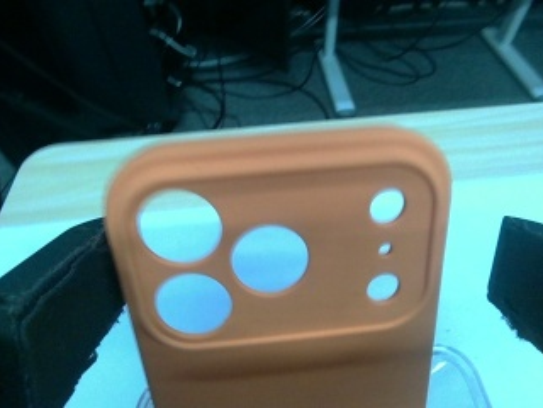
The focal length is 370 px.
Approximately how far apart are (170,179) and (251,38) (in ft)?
4.71

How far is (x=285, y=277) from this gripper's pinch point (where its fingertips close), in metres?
0.10

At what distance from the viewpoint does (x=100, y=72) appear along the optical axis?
1066 millimetres

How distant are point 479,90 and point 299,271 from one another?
1500mm

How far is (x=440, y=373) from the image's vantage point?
175 mm

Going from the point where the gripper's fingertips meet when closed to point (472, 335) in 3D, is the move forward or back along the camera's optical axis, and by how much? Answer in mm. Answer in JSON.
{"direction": "forward", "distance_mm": 71}

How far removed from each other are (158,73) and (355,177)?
3.846 ft

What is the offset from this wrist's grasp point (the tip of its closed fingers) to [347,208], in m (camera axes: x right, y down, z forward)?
(0.005, -0.007, -0.033)

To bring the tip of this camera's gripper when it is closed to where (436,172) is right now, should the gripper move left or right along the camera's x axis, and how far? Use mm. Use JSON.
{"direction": "right", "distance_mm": 25}

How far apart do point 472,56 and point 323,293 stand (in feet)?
5.84

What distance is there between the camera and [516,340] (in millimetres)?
182

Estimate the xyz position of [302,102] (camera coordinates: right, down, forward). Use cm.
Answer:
(11.9, -38.2, 139.3)

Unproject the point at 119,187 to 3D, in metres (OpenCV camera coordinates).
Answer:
(-0.032, -0.003, 0.077)

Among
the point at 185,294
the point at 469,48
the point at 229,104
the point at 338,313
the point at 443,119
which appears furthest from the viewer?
the point at 469,48

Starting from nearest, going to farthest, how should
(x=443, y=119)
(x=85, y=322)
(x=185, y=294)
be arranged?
(x=85, y=322), (x=185, y=294), (x=443, y=119)

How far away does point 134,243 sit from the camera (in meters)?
0.07

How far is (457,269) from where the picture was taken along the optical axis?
0.680 feet

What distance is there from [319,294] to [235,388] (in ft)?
0.11

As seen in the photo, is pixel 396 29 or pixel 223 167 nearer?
pixel 223 167

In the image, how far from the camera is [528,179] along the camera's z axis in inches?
9.65

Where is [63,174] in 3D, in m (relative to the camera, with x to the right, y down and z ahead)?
(-0.162, -0.023, 0.289)

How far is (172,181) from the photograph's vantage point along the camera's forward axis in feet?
0.25

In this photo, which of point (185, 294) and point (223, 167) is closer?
point (223, 167)

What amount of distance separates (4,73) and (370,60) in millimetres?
1285

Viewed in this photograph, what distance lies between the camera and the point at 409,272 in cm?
8.7

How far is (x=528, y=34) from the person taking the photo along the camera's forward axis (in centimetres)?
163.2

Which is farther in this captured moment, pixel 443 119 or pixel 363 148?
pixel 443 119
